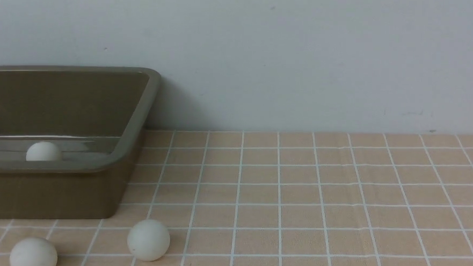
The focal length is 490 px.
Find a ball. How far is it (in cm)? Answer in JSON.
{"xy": [147, 235], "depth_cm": 46.3}
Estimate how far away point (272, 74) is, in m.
0.637
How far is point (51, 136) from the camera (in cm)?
66.6
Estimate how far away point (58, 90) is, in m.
0.633
